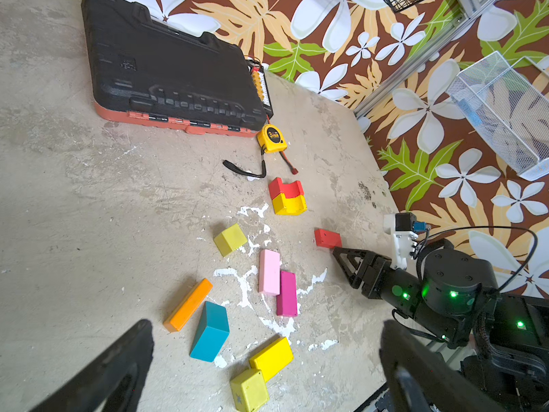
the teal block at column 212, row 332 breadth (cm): 3.6
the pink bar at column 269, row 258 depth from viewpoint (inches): 14.2
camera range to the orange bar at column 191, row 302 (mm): 257
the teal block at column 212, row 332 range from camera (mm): 261
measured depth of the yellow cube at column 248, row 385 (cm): 25.7
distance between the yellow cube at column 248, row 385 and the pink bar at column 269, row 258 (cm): 15.3
